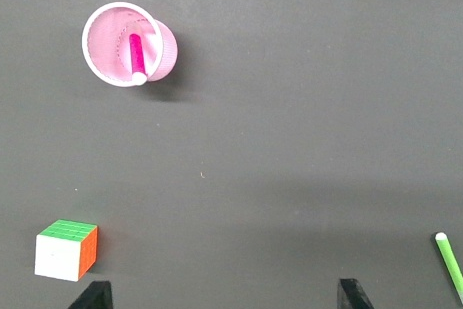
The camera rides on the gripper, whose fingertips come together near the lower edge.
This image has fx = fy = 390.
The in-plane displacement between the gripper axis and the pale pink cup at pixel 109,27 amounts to 15.9 cm to the left and 19.3 cm up.
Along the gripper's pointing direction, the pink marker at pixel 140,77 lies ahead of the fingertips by 26.5 cm.
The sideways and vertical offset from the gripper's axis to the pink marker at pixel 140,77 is 11.0 cm to the left and 12.8 cm up.
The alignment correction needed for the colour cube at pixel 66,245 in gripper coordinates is 24.0 cm to the left and 8.5 cm down.
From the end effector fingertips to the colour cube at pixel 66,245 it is 43.3 cm.
